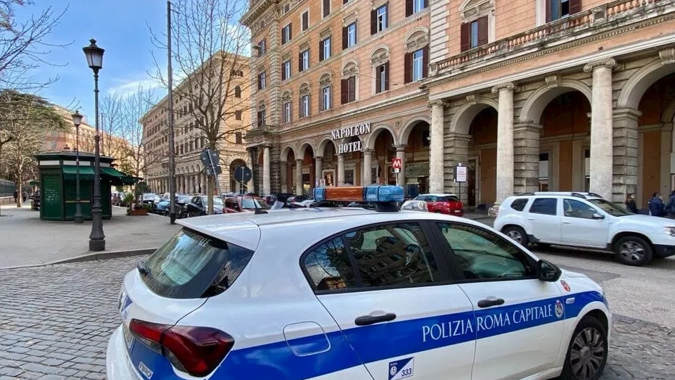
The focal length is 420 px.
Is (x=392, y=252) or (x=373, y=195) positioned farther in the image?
(x=373, y=195)

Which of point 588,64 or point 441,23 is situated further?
point 441,23

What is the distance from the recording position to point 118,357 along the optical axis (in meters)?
2.24

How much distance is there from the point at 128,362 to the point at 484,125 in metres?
29.2

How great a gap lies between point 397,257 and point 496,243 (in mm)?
1041

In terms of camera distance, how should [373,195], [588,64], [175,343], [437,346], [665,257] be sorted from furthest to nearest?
[373,195] > [588,64] > [665,257] > [437,346] > [175,343]

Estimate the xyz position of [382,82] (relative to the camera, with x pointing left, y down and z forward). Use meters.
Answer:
(-3.21, -7.91, 31.54)

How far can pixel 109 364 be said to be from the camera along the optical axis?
228 cm

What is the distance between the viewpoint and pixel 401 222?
271cm

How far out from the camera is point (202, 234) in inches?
98.9

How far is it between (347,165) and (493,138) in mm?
13161

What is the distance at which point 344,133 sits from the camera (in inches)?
1338

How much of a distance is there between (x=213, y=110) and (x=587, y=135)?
19.8 meters

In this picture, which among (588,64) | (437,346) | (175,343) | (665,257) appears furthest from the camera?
(588,64)

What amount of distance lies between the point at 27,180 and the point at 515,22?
6654cm

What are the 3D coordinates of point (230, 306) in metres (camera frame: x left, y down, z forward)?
(0.51, 0.55, 1.91)

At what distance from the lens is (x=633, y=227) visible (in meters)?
9.57

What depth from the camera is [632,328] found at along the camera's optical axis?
205 inches

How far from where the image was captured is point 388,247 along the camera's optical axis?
2.58m

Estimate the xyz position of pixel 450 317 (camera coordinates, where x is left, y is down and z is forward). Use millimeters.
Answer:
(-659, 752, 2491)

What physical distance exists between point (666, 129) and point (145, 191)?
5082 cm

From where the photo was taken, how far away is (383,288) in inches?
92.7
